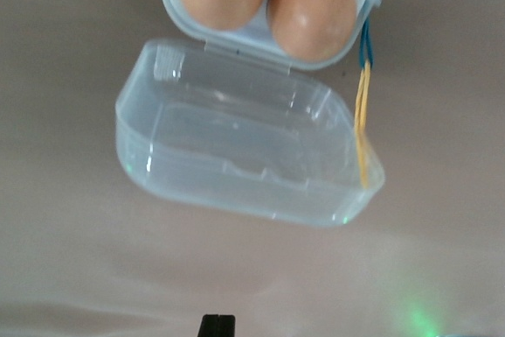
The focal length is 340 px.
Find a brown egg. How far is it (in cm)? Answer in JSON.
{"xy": [311, 24], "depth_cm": 15.1}
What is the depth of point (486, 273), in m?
0.42
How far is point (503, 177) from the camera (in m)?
0.30
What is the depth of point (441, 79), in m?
0.23
